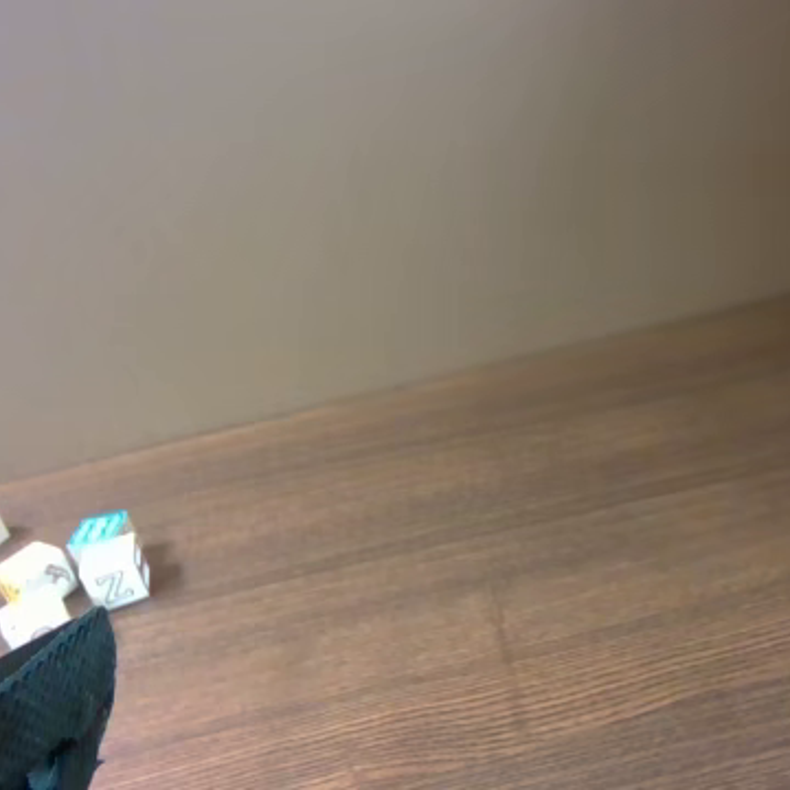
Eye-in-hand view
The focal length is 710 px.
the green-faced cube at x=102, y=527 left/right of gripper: left
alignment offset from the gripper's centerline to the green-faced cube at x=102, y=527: 22.6 cm left / 19.1 cm down
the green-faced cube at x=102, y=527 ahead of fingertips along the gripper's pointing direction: 29.7 cm
